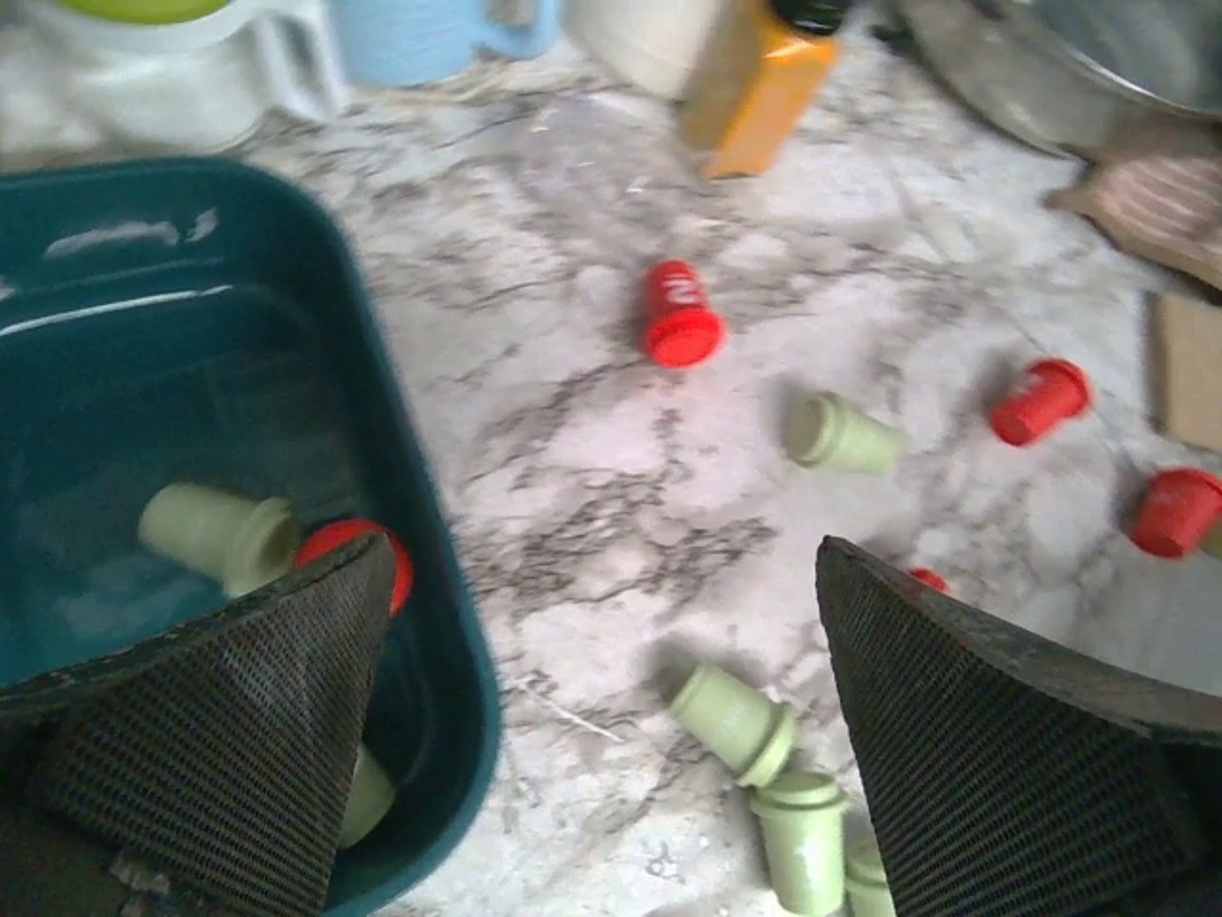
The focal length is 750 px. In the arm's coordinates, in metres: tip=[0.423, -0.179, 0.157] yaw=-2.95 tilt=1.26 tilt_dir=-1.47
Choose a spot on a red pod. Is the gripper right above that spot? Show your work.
Red pod: pixel (684, 329)
Spot straight below the gripper: (488, 645)
Gap right in the picture ≈ 0.072 m
Gap up in the picture ≈ 0.132 m
Picture right, in the arm's axes = (cos(yaw), sin(yaw)) = (cos(-2.95), sin(-2.95)) = (-0.982, -0.190)
Picture up, in the arm's axes = (-sin(yaw), cos(yaw)) = (0.190, -0.982)
Move = gap right * picture right + gap up * picture up = 0.072 * (-0.982, -0.190) + 0.132 * (0.190, -0.982) = (-0.046, -0.143) m
Target = tip + move = (0.423, -0.179) + (-0.046, -0.143) = (0.377, -0.322) m
Distance to move = sqrt((-0.046)^2 + (-0.143)^2) = 0.150 m
Lined up (within 0.02 m)? 0.150 >= 0.02, so no
